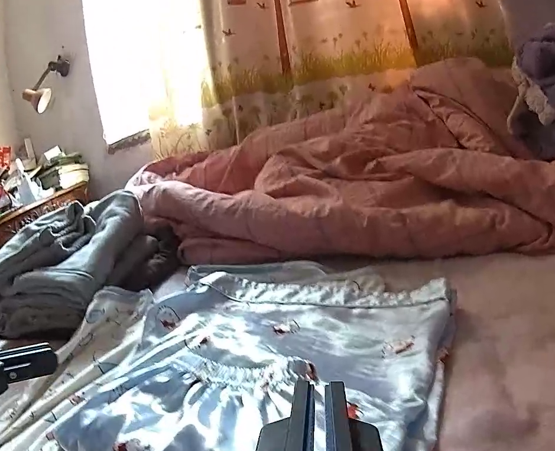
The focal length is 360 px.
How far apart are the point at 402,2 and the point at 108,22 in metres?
1.302

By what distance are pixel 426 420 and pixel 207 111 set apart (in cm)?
139.3

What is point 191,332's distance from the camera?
0.355 metres

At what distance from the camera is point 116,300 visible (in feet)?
1.470

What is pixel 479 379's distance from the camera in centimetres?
21.7

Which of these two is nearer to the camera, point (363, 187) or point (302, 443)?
point (302, 443)

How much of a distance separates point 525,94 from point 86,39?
5.993 ft

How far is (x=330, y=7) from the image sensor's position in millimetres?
1161

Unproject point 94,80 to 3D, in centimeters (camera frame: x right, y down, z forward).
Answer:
(-90.2, -75.0, 152.6)

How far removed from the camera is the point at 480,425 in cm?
17.5

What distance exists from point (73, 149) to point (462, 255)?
6.062ft

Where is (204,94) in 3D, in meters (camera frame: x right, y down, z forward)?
(-0.295, -0.531, 1.371)

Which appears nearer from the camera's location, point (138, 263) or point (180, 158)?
point (138, 263)

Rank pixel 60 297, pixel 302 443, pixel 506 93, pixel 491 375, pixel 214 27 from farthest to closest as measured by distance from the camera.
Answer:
pixel 214 27, pixel 506 93, pixel 60 297, pixel 491 375, pixel 302 443

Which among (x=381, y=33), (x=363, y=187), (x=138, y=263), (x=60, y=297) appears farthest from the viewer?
(x=381, y=33)

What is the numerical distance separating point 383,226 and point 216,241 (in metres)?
0.274

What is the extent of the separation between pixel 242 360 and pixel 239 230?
29.3cm

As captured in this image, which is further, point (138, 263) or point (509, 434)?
point (138, 263)

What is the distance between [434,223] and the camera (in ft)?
1.418

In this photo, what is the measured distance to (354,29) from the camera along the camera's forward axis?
45.48 inches

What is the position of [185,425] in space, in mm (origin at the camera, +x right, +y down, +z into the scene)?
(-61, 120, 195)

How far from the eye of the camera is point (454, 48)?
3.786 feet

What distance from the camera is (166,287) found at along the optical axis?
0.556 m
